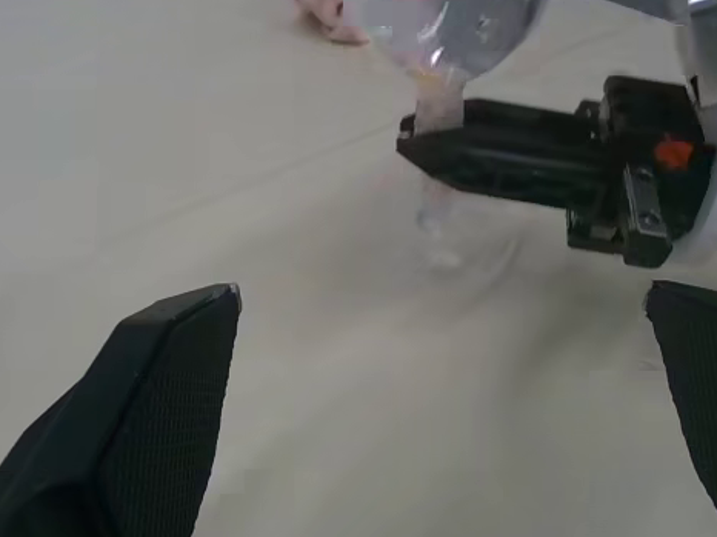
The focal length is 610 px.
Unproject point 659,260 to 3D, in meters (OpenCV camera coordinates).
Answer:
(0.093, -0.003, 0.183)

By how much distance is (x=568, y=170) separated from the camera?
0.20m

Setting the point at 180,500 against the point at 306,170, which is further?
the point at 306,170

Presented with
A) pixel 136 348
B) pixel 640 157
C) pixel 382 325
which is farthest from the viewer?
pixel 382 325

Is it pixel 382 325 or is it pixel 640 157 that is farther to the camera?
pixel 382 325

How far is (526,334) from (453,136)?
4.13 inches

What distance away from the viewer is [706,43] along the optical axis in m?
0.16

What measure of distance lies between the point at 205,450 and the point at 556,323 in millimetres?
218

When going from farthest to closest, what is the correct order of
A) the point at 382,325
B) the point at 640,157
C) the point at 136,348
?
1. the point at 382,325
2. the point at 640,157
3. the point at 136,348

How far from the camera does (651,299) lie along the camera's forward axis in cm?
10.1

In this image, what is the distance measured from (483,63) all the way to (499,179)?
1.71 inches

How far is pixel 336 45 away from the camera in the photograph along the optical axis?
510 mm

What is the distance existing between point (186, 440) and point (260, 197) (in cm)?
26.6

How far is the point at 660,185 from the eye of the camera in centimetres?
19.6

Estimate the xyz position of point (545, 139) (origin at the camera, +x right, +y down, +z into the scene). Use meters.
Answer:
(0.065, -0.045, 0.207)

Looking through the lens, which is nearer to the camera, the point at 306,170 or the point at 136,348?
the point at 136,348

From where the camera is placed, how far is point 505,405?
0.794 feet

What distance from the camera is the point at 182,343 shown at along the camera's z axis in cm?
8.0

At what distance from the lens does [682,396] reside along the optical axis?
0.300 feet

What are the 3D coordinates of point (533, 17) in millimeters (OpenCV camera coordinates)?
(53, -76, 178)

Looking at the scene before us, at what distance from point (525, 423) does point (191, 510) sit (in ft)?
0.59

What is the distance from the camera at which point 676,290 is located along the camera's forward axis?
0.09 metres

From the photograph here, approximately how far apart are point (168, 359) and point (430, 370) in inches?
7.42
